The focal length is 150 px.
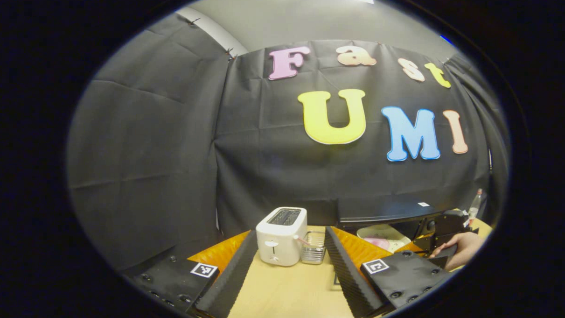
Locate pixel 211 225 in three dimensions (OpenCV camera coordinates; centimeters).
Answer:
(-37.2, 38.8, 64.0)

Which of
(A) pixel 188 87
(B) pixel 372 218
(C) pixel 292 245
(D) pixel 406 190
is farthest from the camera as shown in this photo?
(A) pixel 188 87

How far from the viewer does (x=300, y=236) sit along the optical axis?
0.40 m

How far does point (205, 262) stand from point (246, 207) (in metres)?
0.76

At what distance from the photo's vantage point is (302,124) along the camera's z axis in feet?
2.38

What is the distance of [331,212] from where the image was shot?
2.213 ft

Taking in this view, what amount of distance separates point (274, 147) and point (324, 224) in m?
0.53

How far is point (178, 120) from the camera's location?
581 mm

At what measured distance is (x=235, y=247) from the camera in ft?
0.33

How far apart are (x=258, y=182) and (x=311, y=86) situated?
67.8 centimetres

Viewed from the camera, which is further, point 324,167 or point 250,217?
point 250,217

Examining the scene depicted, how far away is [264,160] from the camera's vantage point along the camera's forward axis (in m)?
0.77

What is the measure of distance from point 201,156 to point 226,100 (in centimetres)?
45.8

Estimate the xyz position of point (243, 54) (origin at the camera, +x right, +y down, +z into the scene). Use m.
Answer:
(-0.337, -1.019, 0.945)

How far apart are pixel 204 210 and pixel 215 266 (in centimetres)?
69.5

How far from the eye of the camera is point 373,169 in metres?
0.61

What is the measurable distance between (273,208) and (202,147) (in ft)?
1.72

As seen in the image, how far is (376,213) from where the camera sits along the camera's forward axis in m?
0.35

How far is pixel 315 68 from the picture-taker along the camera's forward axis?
2.488 ft

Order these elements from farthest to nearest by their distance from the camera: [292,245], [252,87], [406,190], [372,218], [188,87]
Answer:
[252,87]
[188,87]
[406,190]
[292,245]
[372,218]

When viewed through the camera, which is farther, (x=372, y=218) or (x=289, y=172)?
(x=289, y=172)

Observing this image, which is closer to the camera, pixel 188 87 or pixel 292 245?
pixel 292 245

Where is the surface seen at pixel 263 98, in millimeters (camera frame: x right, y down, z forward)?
(-114, -411, 827)
